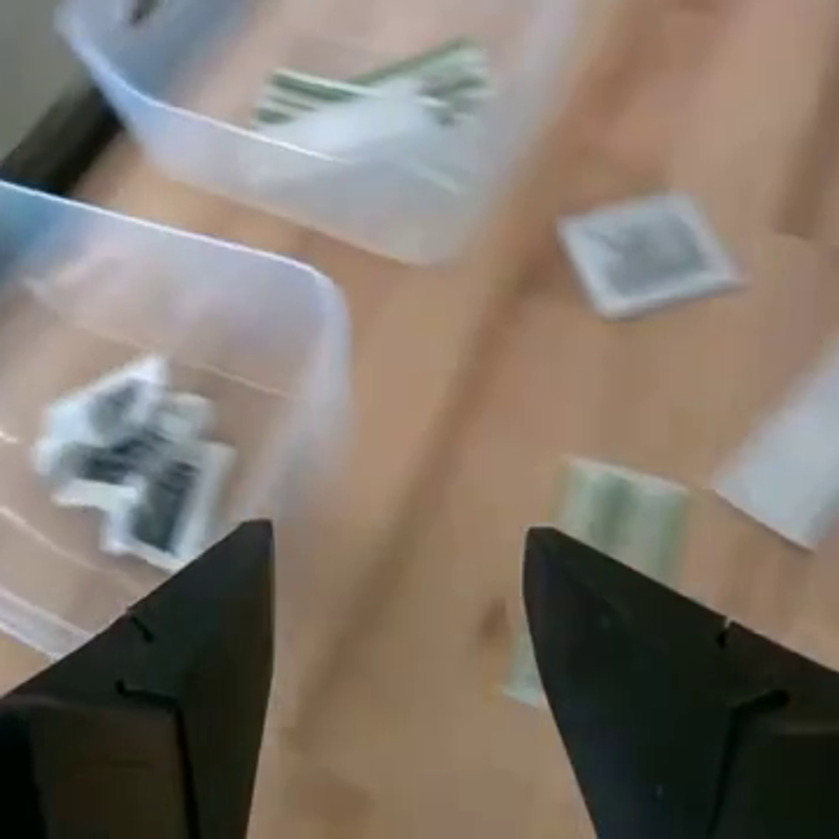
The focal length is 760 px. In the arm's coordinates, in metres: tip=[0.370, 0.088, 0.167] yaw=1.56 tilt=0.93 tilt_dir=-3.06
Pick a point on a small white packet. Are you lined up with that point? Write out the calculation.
Small white packet: pixel (812, 455)
Going straight down, the gripper lands at: (434, 750)
Gap right in the picture ≈ 0.139 m
Gap up in the picture ≈ 0.091 m
Picture right, in the arm's axes = (cos(yaw), sin(yaw)) = (cos(1.56), sin(1.56)) = (0.011, 1.000)
Picture up, in the arm's axes = (-sin(yaw), cos(yaw)) = (-1.000, 0.011)
Move = gap right × picture right + gap up × picture up = 0.139 × (0.011, 1.000) + 0.091 × (-1.000, 0.011) = (-0.089, 0.140) m
Goal = tip + move = (0.370, 0.088) + (-0.089, 0.140) = (0.281, 0.228) m
Length of the move = √((-0.089)² + 0.140²) = 0.166 m
Lined up (within 0.02 m)? 0.166 ≥ 0.02, so no
